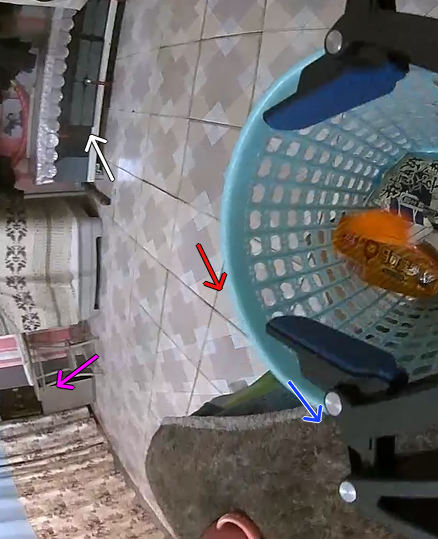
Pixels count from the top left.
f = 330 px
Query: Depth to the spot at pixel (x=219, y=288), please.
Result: Roughly 4 ft
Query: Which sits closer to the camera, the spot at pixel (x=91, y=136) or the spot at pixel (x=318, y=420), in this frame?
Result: The spot at pixel (x=318, y=420)
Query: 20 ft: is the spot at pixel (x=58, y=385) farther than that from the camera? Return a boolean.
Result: False
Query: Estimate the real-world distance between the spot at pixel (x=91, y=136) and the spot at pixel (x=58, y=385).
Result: Roughly 7 ft
